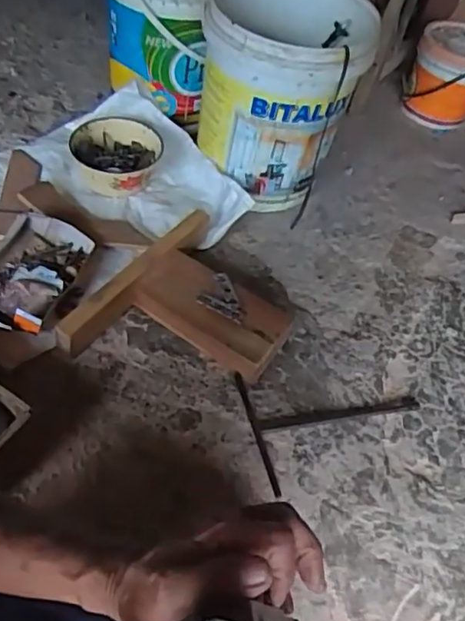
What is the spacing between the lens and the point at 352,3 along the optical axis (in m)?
1.035

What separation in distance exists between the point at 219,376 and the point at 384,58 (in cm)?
90.4

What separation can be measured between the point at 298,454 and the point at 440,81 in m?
1.006

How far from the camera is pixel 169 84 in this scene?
1168mm

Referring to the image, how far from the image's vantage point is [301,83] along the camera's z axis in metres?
0.928

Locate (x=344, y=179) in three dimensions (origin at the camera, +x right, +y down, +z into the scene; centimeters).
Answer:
(24.7, -29.4, 128.8)

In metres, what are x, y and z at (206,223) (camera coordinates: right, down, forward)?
(-0.049, -0.162, 1.051)

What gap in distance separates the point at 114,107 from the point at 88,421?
0.670m

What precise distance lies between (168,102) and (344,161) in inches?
16.62

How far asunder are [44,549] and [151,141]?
90.2 cm

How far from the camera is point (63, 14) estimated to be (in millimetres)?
1481

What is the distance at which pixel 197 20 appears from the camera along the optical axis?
3.435 ft

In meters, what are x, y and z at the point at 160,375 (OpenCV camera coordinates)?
(-0.114, 0.102, 0.897)

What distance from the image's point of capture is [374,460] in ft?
2.876

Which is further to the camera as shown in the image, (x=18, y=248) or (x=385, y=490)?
(x=18, y=248)

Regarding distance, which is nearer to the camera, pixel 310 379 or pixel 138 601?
pixel 138 601

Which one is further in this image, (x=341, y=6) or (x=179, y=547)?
(x=341, y=6)

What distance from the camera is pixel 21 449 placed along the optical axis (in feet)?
2.638

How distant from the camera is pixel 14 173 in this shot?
1086 millimetres

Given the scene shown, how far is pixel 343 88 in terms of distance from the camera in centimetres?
98.0

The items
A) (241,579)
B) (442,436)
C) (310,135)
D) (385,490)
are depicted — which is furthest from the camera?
(310,135)

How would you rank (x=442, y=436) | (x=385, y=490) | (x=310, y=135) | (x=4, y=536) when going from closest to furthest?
(x=4, y=536)
(x=385, y=490)
(x=442, y=436)
(x=310, y=135)

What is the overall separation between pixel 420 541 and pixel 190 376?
0.392 metres
